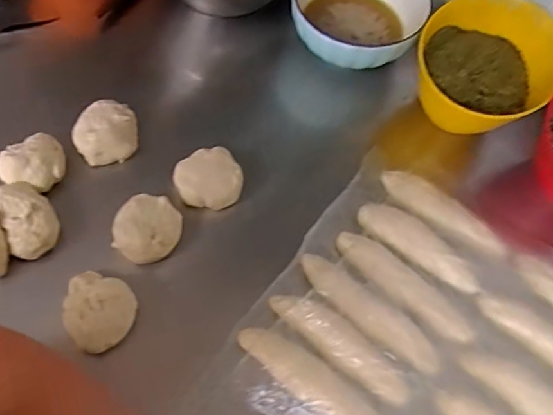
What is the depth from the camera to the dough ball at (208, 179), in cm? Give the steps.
Edges: (172, 179), (243, 179)
Real span across the line of sight ≈ 8.5 cm
Apparent span = 243 - 172 = 71 px
Focal length ≈ 520 px
Depth = focal length · real span / apparent span = 520 · 8.5 / 71 = 62.3 cm
